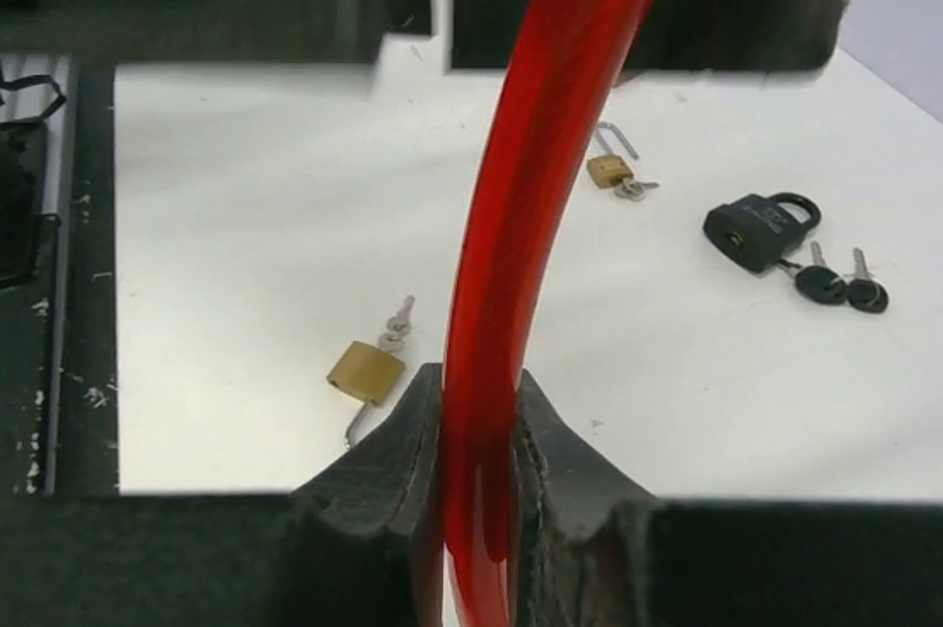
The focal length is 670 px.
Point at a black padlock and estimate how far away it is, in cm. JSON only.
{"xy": [751, 229], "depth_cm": 46.6}
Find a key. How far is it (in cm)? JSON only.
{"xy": [868, 293], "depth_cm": 45.2}
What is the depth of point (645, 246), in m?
0.491
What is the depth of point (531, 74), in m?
0.074
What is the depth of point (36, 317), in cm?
44.0
